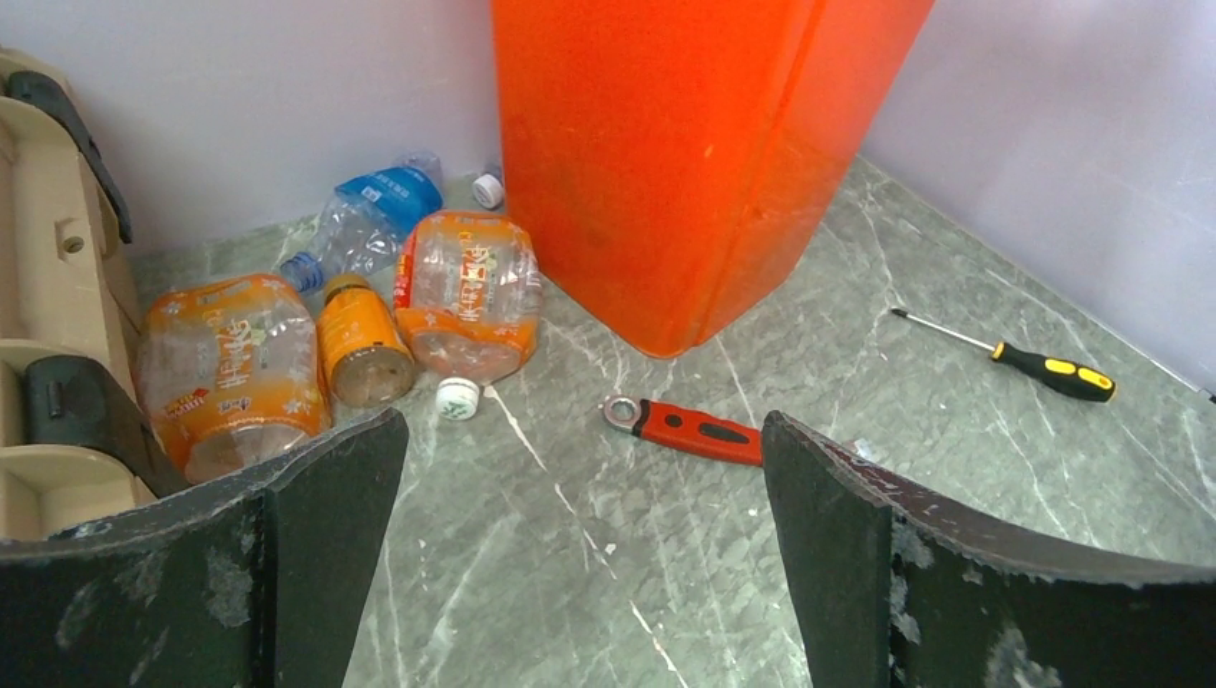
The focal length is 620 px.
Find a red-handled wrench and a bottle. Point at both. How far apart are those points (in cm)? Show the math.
Red-handled wrench: pixel (681, 429), depth ≈ 48.8 cm
Bottle: pixel (466, 294), depth ≈ 51.9 cm
Offset in the image plane ≈ 20.7 cm
Depth offset = 51.9 − 48.8 = 3.1 cm
Total distance = √(offset in the image plane² + depth offset²) = √(20.7² + 3.1²) = 20.9 cm
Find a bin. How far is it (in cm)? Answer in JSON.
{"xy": [686, 108], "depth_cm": 37.7}
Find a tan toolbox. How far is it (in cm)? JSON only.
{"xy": [69, 307], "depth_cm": 28.6}
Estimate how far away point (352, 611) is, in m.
0.120
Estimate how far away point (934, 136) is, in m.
0.791
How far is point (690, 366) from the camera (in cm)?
55.0
